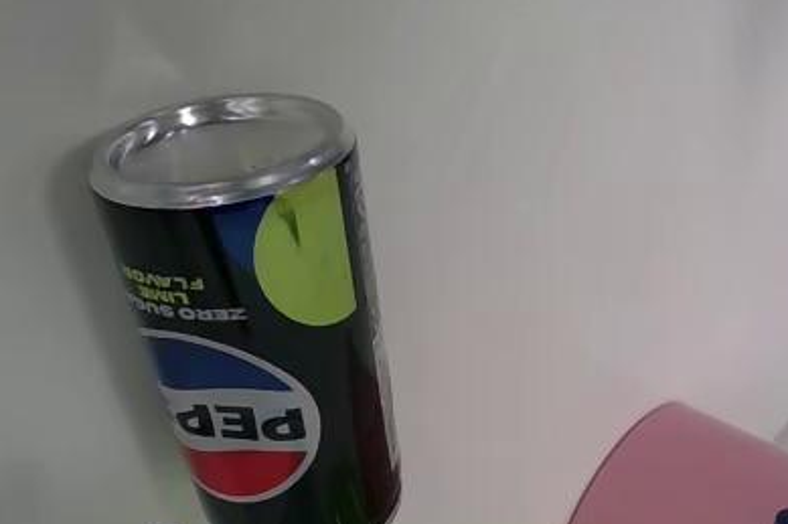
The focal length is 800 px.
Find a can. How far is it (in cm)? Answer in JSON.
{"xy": [248, 264], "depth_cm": 14.6}
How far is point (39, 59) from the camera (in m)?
0.152
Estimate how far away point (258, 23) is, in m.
0.184
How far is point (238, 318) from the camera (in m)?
0.152
